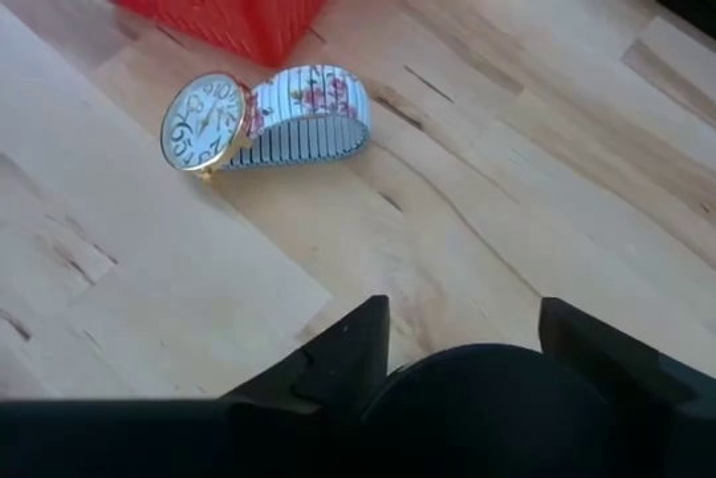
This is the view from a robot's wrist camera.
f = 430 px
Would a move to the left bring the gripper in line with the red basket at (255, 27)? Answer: yep
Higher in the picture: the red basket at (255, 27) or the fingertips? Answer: the red basket at (255, 27)
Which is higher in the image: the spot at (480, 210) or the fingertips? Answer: the spot at (480, 210)
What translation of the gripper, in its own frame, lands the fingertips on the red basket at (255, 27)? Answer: left: 77 mm; up: 75 mm; forward: 89 mm
